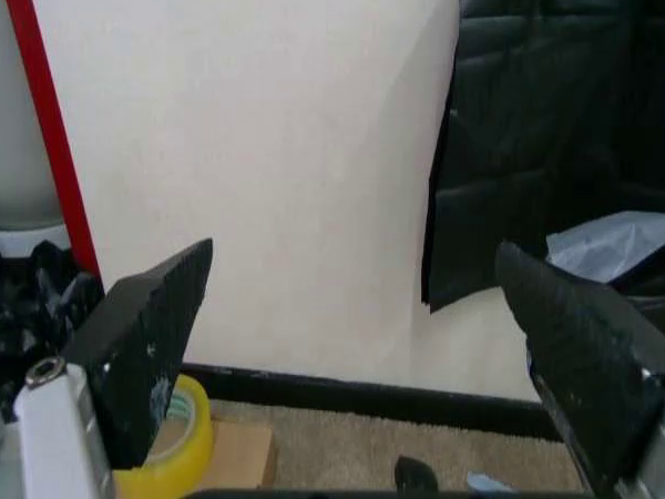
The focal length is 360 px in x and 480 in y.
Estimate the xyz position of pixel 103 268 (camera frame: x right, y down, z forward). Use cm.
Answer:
(-34.5, 2.2, 53.2)

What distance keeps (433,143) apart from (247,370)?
0.384 metres

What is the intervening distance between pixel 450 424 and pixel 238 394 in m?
0.344

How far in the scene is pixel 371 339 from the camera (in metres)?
0.537

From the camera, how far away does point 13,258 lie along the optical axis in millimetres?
755

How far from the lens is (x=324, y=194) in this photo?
0.460 m

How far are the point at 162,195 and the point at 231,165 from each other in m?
0.106

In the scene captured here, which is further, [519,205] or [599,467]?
[519,205]

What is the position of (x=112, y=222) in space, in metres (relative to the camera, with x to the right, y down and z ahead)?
(-0.312, -0.029, 0.501)

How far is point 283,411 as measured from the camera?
0.582 meters

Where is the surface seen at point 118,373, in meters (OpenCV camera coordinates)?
(-0.045, 0.019, 0.074)

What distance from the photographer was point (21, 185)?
0.702m

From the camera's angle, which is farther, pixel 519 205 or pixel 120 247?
pixel 120 247

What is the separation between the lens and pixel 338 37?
392 millimetres

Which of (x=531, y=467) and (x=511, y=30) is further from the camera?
(x=531, y=467)

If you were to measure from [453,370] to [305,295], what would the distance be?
24.1 centimetres

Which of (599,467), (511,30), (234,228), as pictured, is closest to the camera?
(599,467)

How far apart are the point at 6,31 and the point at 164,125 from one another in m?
0.419

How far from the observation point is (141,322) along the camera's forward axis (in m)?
0.082

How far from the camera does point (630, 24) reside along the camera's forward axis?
1.149 ft

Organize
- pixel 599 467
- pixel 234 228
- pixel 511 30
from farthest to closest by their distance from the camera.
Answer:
1. pixel 234 228
2. pixel 511 30
3. pixel 599 467

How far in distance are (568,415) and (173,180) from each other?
47.5 centimetres

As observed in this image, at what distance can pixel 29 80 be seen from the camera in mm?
584
